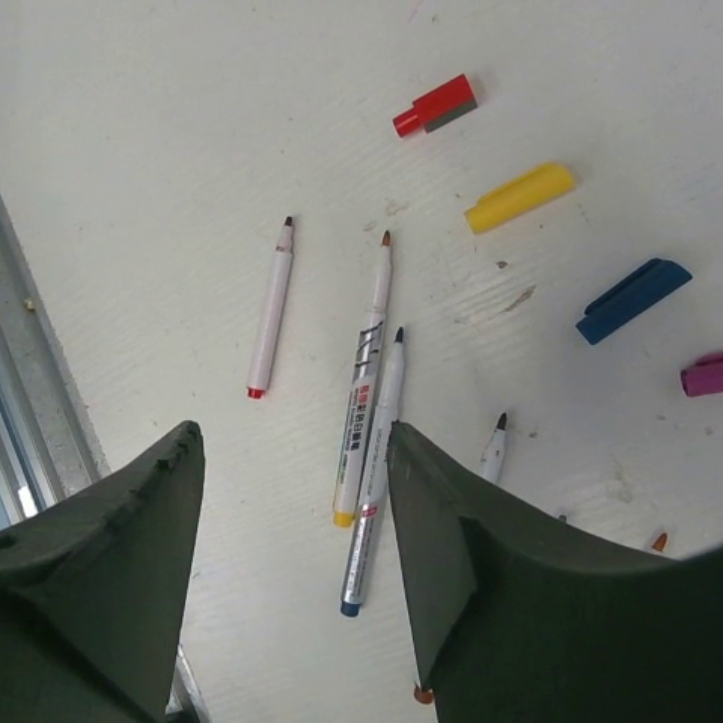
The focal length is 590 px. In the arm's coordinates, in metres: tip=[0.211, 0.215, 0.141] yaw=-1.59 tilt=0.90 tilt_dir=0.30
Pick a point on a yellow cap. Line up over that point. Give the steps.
Yellow cap: pixel (549, 181)
Where the gripper would land: (398, 395)
Error right in the picture: about 0.060 m
Error up in the picture: about 0.087 m
Picture right, in the arm's axes = (cos(yaw), sin(yaw)) = (cos(-1.59), sin(-1.59)) = (-0.019, -1.000)
Picture up, in the arm's axes = (-sin(yaw), cos(yaw)) = (1.000, -0.019)
Move = error right * picture right + error up * picture up = 0.060 * (-0.019, -1.000) + 0.087 * (1.000, -0.019) = (0.086, -0.062) m
Target = tip + move = (0.211, 0.215) + (0.086, -0.062) = (0.297, 0.153) m
Length of the move = sqrt(0.086^2 + (-0.062)^2) = 0.106 m
Lined up before the move (within 0.02 m)? 0.106 >= 0.02, so no
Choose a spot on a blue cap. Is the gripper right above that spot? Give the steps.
Blue cap: pixel (658, 277)
Where the gripper would land: (398, 395)
Error right in the picture: about 0.099 m
Error up in the picture: about 0.048 m
Picture right, in the arm's axes = (cos(yaw), sin(yaw)) = (cos(-1.59), sin(-1.59)) = (-0.019, -1.000)
Picture up, in the arm's axes = (-sin(yaw), cos(yaw)) = (1.000, -0.019)
Move = error right * picture right + error up * picture up = 0.099 * (-0.019, -1.000) + 0.048 * (1.000, -0.019) = (0.046, -0.100) m
Target = tip + move = (0.211, 0.215) + (0.046, -0.100) = (0.257, 0.115) m
Length of the move = sqrt(0.046^2 + (-0.100)^2) = 0.110 m
Lined up (within 0.02 m)? 0.110 >= 0.02, so no
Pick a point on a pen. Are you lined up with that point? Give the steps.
Pen: pixel (371, 338)
Where the gripper would land: (398, 395)
Error right in the picture: about -0.012 m
Error up in the picture: about 0.025 m
Picture right, in the arm's axes = (cos(yaw), sin(yaw)) = (cos(-1.59), sin(-1.59)) = (-0.019, -1.000)
Picture up, in the arm's axes = (-sin(yaw), cos(yaw)) = (1.000, -0.019)
Move = error right * picture right + error up * picture up = -0.012 * (-0.019, -1.000) + 0.025 * (1.000, -0.019) = (0.025, 0.012) m
Target = tip + move = (0.211, 0.215) + (0.025, 0.012) = (0.236, 0.227) m
Length of the move = sqrt(0.025^2 + 0.012^2) = 0.028 m
Lined up (within 0.02 m)? 0.028 >= 0.02, so no
